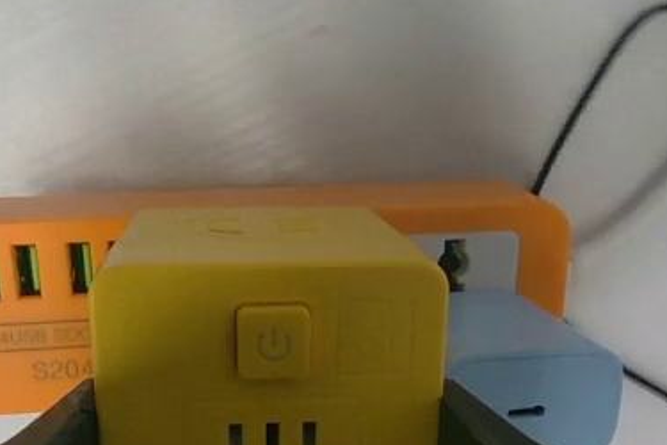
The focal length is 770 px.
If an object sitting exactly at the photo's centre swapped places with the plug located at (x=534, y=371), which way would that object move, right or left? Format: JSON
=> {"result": "right"}
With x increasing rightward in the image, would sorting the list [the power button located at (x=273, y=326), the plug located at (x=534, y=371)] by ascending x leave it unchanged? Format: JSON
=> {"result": "yes"}
